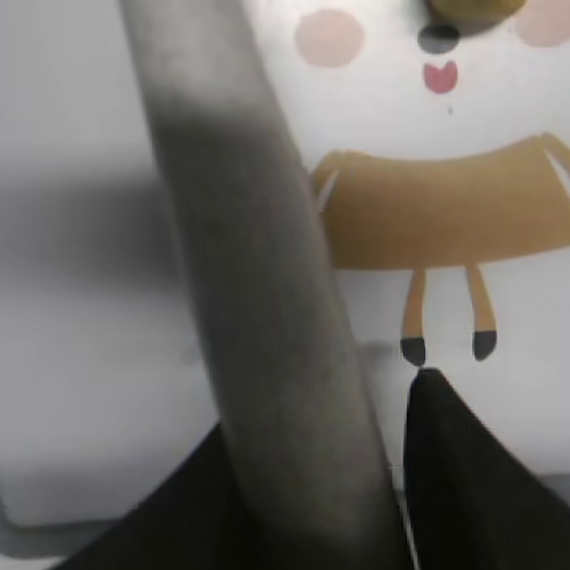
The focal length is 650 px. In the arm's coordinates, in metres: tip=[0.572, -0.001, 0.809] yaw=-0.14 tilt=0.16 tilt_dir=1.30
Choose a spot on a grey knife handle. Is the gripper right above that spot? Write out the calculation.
Grey knife handle: at (257, 265)
Spot straight below the gripper: (346, 430)
Offset right in the picture ≈ -0.013 m
Offset up in the picture ≈ 0.039 m
Picture right, in the arm's axes = (cos(yaw), sin(yaw)) = (cos(-0.14), sin(-0.14)) = (0.990, -0.140)
Picture up, in the arm's axes = (-sin(yaw), cos(yaw)) = (0.140, 0.990)
Move = offset right × picture right + offset up × picture up = -0.013 × (0.990, -0.140) + 0.039 × (0.140, 0.990) = (-0.007, 0.040) m
New position = tip + move = (0.572, -0.001) + (-0.007, 0.040) = (0.565, 0.039) m
Length of the move = √((-0.007)² + 0.040²) = 0.041 m
Lined up (within 0.02 m)? 0.041 ≥ 0.02, so no
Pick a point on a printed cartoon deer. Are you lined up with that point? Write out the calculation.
Printed cartoon deer: at (450, 220)
Spot straight below the gripper: (346, 430)
Offset right in the picture ≈ 0.022 m
Offset up in the picture ≈ 0.035 m
Picture right, in the arm's axes = (cos(yaw), sin(yaw)) = (cos(-0.14), sin(-0.14)) = (0.990, -0.140)
Picture up, in the arm's axes = (-sin(yaw), cos(yaw)) = (0.140, 0.990)
Move = offset right × picture right + offset up × picture up = 0.022 × (0.990, -0.140) + 0.035 × (0.140, 0.990) = (0.027, 0.032) m
New position = tip + move = (0.572, -0.001) + (0.027, 0.032) = (0.599, 0.031) m
Length of the move = √(0.027² + 0.032²) = 0.042 m
Lined up (within 0.02 m)? 0.042 ≥ 0.02, so no
